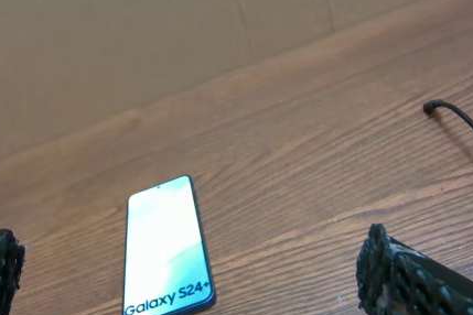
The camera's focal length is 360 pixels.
- tool tip to the phone at pixel (168, 285) (cm): 21
